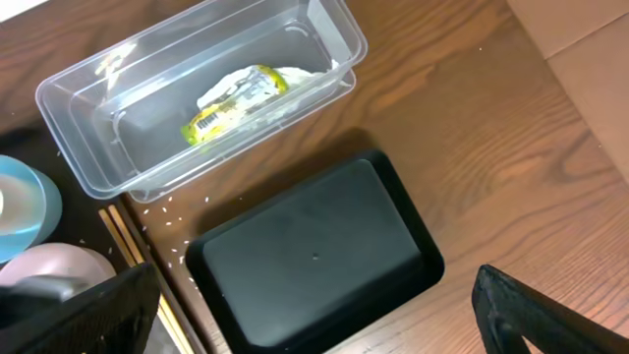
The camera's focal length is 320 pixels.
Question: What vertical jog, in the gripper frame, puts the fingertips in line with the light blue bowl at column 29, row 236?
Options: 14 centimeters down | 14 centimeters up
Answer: 14 centimeters down

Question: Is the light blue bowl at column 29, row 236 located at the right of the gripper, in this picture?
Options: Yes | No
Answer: No

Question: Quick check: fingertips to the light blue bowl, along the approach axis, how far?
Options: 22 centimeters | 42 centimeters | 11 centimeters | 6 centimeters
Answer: 22 centimeters

